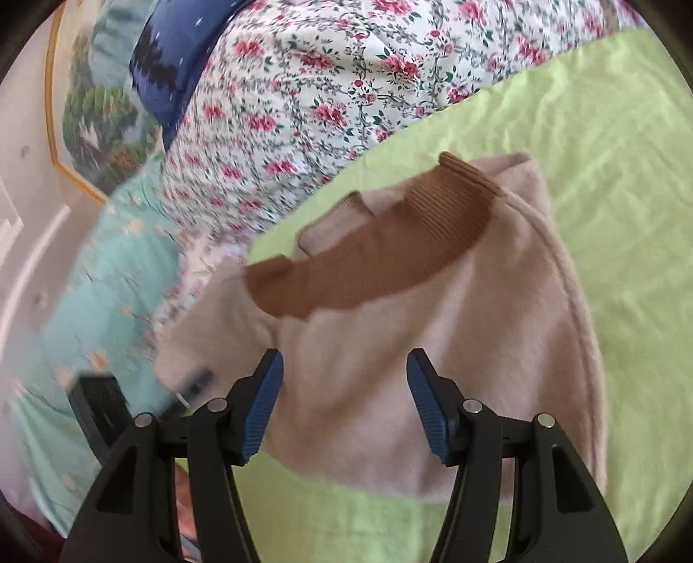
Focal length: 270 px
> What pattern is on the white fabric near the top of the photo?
Pink or red flowers
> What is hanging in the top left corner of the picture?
It is a picture of a landscape in a gold-colored frame.
> Distance of the spot at (378,501) from the lens in inches?
6.2 inches
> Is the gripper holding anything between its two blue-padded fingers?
No, nothing
> Which one is less deep in the scene, the spot at (396,62) or the spot at (217,76)?
the spot at (396,62)
> camera to the floral bedsheet near (312,87) distance pls
(in inches)
12.8 inches
> Work out how far the spot at (435,126) is from the camera's viewpoint. (in inches)
11.9 inches
